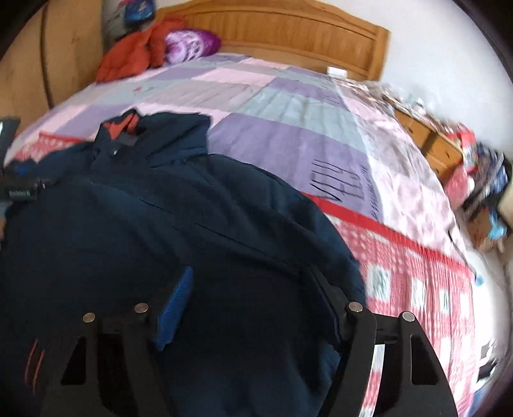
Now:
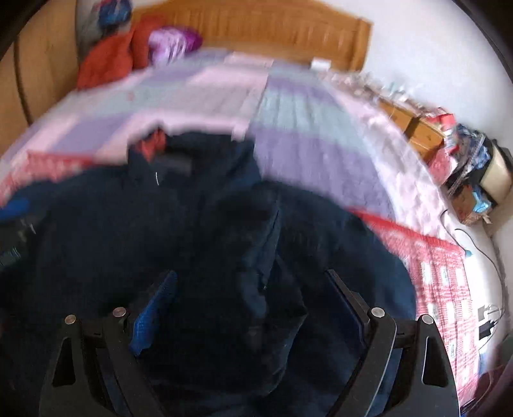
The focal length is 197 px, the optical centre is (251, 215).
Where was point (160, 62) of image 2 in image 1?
[175, 61]
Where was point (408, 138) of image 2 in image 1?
[424, 151]
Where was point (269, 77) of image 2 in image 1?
[277, 77]
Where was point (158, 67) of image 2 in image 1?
[172, 66]
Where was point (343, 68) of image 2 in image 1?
[360, 77]
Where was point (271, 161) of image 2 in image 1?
[234, 143]
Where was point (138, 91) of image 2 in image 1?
[146, 84]
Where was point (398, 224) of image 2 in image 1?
[385, 225]
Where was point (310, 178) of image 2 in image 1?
[273, 162]
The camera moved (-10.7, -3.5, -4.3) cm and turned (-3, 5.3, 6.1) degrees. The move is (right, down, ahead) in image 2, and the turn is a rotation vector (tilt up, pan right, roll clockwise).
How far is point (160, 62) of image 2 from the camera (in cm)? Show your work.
In image 1: (175, 61)
Lens distortion: too large to triangulate
Estimated depth ~ 86.7 cm
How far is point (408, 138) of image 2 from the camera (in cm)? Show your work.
In image 1: (424, 151)
Lens distortion: too large to triangulate
Estimated depth ~ 120.5 cm
